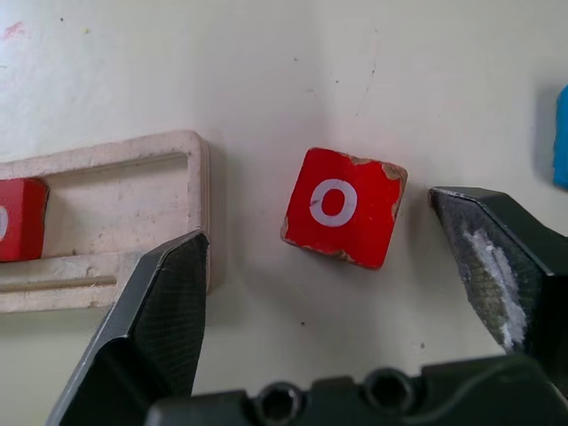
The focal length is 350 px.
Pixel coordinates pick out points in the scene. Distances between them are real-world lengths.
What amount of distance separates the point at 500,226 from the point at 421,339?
49 mm

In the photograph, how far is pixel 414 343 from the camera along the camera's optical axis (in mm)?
104

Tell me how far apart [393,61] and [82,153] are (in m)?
0.116

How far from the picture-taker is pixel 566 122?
102mm

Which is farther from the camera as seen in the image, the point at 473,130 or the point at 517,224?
the point at 473,130

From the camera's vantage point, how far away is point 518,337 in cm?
6.7

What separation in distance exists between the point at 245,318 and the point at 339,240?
40 mm

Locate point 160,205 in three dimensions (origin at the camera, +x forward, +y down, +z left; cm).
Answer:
(12.3, -0.3, 4.2)

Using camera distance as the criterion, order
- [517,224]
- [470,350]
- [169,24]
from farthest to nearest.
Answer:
[169,24]
[470,350]
[517,224]

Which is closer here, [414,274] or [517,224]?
[517,224]

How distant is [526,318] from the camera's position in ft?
0.209

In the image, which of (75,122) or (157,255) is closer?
(157,255)

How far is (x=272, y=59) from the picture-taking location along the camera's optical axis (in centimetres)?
13.0

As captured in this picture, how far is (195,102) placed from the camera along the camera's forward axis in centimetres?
13.3

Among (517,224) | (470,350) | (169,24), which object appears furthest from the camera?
(169,24)

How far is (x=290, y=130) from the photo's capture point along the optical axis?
124 millimetres

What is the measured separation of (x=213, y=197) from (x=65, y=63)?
0.315ft

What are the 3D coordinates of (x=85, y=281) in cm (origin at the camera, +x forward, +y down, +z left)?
(12.0, 2.4, 6.7)

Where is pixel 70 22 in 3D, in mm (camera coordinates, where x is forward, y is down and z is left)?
(155, -85, 93)

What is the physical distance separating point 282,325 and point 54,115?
0.128m

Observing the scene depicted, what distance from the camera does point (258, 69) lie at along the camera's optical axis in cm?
13.1

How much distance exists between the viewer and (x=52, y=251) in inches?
5.03

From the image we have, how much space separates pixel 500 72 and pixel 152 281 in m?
0.123
